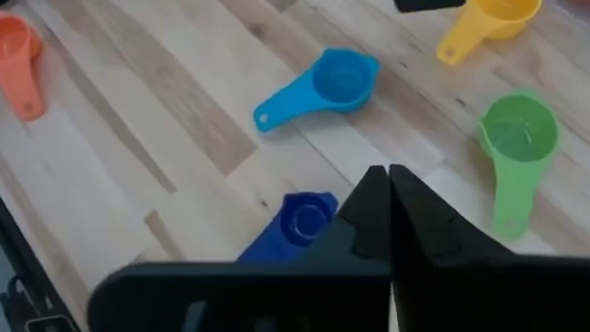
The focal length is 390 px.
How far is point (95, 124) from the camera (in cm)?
44.3
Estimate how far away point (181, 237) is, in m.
0.386
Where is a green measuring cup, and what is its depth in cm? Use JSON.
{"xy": [518, 122], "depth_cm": 39.4}
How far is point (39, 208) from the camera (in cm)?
40.8
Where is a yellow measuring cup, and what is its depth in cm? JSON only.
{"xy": [502, 6], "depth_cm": 44.8}
